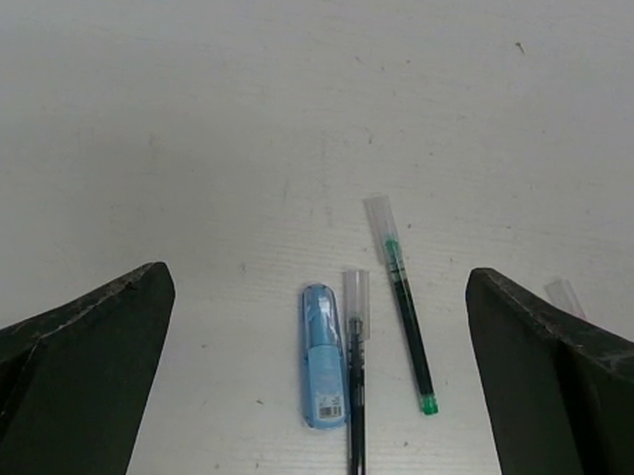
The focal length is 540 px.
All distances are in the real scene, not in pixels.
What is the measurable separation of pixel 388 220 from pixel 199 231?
0.400 feet

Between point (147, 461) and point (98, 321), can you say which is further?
point (147, 461)

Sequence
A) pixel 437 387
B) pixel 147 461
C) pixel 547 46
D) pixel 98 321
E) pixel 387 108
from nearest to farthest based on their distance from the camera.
pixel 98 321, pixel 147 461, pixel 437 387, pixel 387 108, pixel 547 46

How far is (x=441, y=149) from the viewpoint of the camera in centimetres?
37.1

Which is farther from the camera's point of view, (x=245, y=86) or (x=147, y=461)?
(x=245, y=86)

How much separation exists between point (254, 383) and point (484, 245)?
17.5cm

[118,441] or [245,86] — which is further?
[245,86]

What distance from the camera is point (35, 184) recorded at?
0.33 metres

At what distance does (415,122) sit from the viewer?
37.1cm

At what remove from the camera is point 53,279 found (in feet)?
1.06

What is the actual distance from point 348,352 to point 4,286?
0.21 m

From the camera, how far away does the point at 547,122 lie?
1.266ft

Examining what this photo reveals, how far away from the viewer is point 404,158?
36.6 cm

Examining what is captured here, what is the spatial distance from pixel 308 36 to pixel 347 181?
105 mm

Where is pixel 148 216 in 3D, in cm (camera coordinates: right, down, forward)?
(-10.3, -1.3, 33.6)

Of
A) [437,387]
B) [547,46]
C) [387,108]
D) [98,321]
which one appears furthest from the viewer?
[547,46]

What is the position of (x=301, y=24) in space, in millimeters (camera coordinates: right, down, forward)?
(-10, -147, 369)

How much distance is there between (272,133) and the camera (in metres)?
0.35

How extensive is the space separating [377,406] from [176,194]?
0.18 meters

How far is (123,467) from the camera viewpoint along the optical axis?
0.407ft

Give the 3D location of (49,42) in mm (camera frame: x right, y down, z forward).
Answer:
(-170, -124, 343)

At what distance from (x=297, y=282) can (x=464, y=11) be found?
0.768 ft

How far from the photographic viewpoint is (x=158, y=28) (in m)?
0.35
